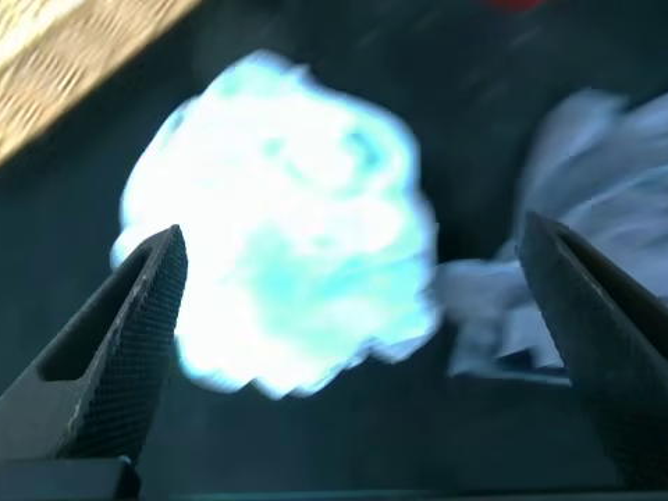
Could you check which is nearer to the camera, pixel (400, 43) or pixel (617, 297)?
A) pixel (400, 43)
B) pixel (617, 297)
B
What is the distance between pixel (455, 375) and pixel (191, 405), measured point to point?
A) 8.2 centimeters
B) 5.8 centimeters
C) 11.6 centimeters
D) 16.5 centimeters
D
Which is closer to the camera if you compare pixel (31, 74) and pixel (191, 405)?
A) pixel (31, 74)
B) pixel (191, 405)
A
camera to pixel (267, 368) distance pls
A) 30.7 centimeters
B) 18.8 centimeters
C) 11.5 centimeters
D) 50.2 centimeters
B
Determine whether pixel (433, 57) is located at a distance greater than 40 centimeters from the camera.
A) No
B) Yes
A
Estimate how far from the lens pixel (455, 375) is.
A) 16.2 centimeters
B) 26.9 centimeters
B
